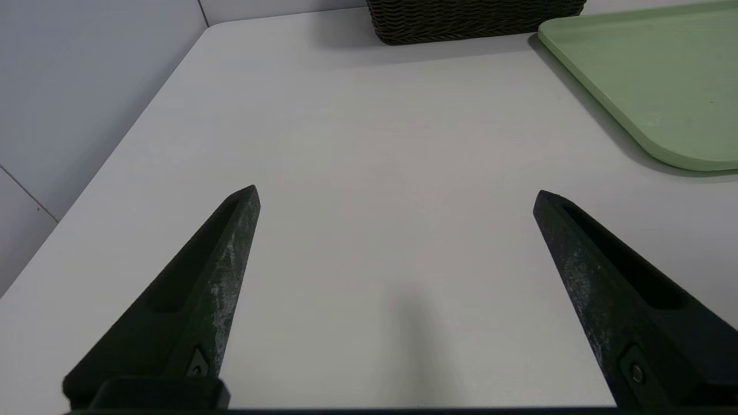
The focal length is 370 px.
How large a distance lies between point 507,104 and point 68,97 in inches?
14.72

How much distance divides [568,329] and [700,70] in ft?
1.04

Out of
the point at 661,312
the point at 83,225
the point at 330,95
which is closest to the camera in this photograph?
the point at 661,312

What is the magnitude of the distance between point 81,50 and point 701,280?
1.573 ft

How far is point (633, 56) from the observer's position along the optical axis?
363 millimetres

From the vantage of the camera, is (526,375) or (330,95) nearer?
(526,375)

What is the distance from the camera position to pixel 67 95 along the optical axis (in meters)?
0.31

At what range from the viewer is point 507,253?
214 mm

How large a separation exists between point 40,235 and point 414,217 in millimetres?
274

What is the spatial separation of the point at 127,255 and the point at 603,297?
0.862ft

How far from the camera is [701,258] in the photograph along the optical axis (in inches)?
7.84

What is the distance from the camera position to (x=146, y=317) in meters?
0.07

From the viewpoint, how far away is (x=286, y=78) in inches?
16.00

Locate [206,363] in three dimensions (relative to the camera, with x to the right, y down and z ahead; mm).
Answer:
(-35, 33, 79)

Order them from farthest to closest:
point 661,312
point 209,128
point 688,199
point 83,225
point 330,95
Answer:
point 330,95
point 209,128
point 83,225
point 688,199
point 661,312

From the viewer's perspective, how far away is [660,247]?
0.678 ft

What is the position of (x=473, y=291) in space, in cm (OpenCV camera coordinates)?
(5.6, 4.4, 19.8)

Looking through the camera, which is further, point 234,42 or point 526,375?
point 234,42

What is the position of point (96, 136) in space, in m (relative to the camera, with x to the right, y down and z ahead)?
(-0.248, -0.067, 0.335)

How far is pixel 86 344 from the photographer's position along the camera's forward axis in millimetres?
197

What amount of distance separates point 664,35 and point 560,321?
386mm

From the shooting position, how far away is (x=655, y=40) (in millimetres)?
383

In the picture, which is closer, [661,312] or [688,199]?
[661,312]
